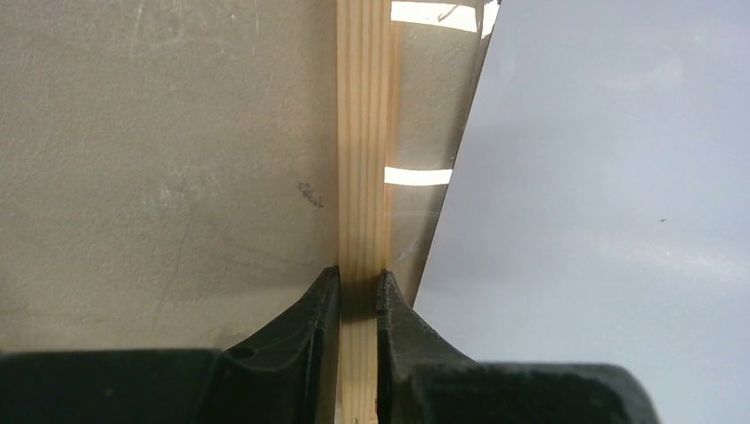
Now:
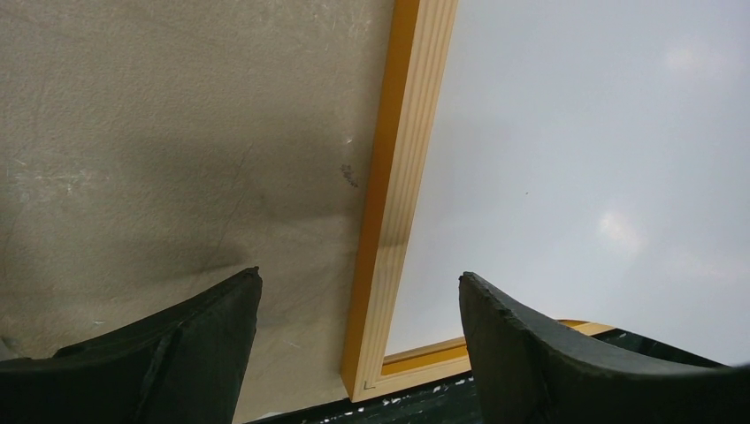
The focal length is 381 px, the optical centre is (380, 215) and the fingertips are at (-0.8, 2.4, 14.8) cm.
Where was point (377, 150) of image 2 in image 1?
[336, 165]
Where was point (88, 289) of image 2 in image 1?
[60, 310]
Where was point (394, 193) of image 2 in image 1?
[349, 221]
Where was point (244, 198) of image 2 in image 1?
[193, 222]
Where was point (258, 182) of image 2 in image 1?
[205, 205]
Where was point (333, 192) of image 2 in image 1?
[293, 213]
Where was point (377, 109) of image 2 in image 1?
[330, 116]
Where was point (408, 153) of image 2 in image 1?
[357, 172]
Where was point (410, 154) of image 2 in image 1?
[361, 173]
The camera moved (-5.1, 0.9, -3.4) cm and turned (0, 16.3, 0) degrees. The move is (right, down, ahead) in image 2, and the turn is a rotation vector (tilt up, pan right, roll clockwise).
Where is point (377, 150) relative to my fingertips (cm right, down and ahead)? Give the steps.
Match in image 1: (336, 165)
Lens distortion: small
Corrected for the turn = (336, 165) rotated by (0, -16.3, 0) degrees = (219, 161)
Parallax in x = 219 - 377 = -158 px
Pixels from centre = 219 - 380 = -161 px
Depth = (focal length * move right - pixels from centre * move ahead) / parallax = (381 * (-5.1) - (-161) * (-3.4)) / (-158) = (-1943.1 - 547.4) / (-158) = -2490.5 / (-158) = 15.8 cm
Right of the camera = (x - centre x) * depth / focal length = (377 - 380) * 15.8 / 381 = -0.1 cm
Down from the camera = (y - centre y) * depth / focal length = (150 - 215) * 15.8 / 381 = -2.7 cm
From the fingertips = (right, down, depth) - fingertips = (-0.1, -2.7, 15.8) - (-0.8, 2.4, 14.8) = (0.7, -5.1, 1.0) cm
Between the fingers? no
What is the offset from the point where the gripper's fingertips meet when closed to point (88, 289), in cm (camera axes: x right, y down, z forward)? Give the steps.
Match in image 1: (60, 310)
Lens distortion: small
Corrected for the turn = (60, 310) rotated by (0, -16.3, 0) degrees = (-192, 346)
Parallax in x = -192 - 88 = -280 px
Pixels from centre = -192 - 380 = -572 px
Depth = (focal length * move right - pixels from centre * move ahead) / parallax = (381 * (-5.1) - (-572) * (-3.4)) / (-280) = (-1943.1 - 1944.8) / (-280) = -3887.9 / (-280) = 13.9 cm
Right of the camera = (x - centre x) * depth / focal length = (88 - 380) * 13.9 / 381 = -10.7 cm
Down from the camera = (y - centre y) * depth / focal length = (289 - 215) * 13.9 / 381 = 2.7 cm
From the fingertips = (right, down, depth) - fingertips = (-10.7, 2.7, 13.9) - (-0.8, 2.4, 14.8) = (-9.9, 0.3, -0.9) cm
Between the fingers? no
